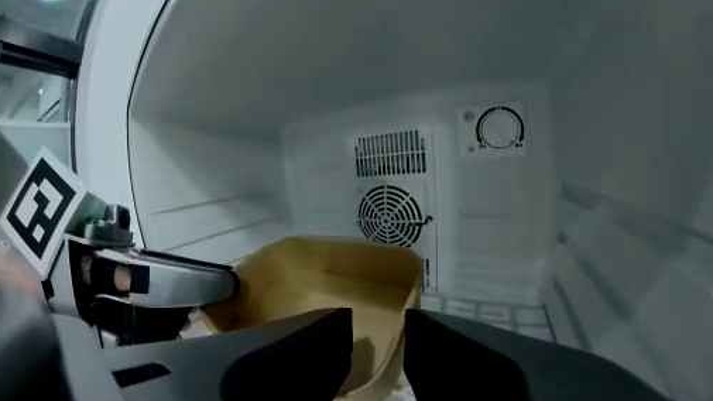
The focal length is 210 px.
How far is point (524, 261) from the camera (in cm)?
19.3
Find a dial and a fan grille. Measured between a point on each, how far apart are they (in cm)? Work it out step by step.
Dial: at (500, 129), depth: about 18.2 cm
Fan grille: at (390, 215), depth: about 24.3 cm
Difference in the image plane: about 13.3 cm
Depth difference = 24.3 - 18.2 = 6.1 cm
Total distance = sqrt(difference in the image plane^2 + depth difference^2) = sqrt(13.3^2 + 6.1^2) = 14.6 cm
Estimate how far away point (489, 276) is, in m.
0.214
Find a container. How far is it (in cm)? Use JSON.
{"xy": [328, 277], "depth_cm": 17.6}
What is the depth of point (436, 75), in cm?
17.1
